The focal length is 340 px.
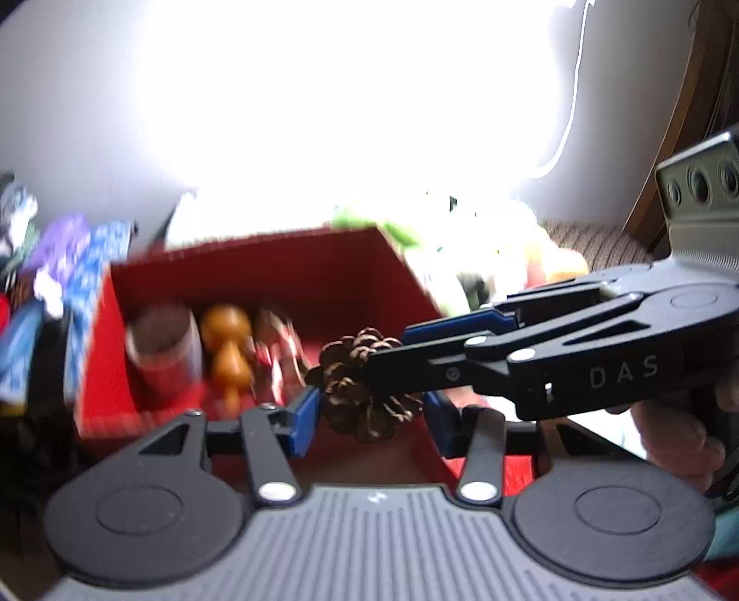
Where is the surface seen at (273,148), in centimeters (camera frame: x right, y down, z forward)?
(-22.9, -33.9, 65.6)

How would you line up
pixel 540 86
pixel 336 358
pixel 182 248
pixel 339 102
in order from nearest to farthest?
pixel 336 358, pixel 182 248, pixel 339 102, pixel 540 86

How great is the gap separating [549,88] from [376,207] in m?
0.70

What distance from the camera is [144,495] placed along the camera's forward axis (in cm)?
4.6

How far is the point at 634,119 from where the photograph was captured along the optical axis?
35.90 inches

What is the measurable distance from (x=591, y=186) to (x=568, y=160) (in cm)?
21.4

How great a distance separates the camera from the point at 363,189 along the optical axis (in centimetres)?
58.1

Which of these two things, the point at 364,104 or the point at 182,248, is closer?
the point at 182,248

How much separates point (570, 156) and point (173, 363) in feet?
3.93

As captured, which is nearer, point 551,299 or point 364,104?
point 551,299

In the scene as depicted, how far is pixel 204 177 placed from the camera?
0.63 metres

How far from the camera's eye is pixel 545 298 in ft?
0.53

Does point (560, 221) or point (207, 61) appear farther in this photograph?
point (560, 221)

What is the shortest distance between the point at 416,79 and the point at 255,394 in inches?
28.12

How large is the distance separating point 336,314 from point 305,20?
57.8 centimetres

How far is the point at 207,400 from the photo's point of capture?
318 millimetres

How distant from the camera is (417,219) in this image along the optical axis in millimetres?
560

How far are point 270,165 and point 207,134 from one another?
16.2cm

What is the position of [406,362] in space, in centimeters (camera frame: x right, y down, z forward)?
(1.0, 2.1, 13.2)

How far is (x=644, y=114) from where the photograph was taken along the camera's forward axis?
2.982 feet

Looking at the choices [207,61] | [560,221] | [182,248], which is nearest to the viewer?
[182,248]

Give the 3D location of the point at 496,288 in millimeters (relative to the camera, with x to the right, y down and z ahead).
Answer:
(136, -22, 387)

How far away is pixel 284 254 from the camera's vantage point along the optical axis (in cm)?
35.1
